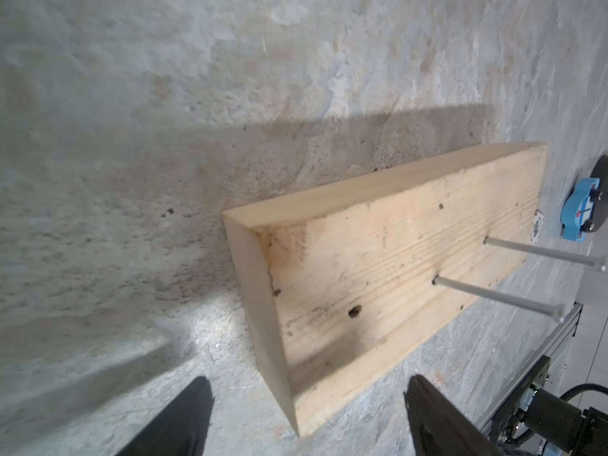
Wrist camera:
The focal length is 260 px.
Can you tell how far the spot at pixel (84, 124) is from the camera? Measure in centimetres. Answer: 7.5 cm
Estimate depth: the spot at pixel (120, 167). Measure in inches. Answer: 3.2 in
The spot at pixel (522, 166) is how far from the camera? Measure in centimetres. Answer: 14.6 cm
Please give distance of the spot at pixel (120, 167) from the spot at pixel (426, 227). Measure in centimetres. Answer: 11.3 cm
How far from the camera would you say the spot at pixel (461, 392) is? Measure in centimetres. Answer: 27.1 cm
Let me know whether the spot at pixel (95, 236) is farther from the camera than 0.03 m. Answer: yes
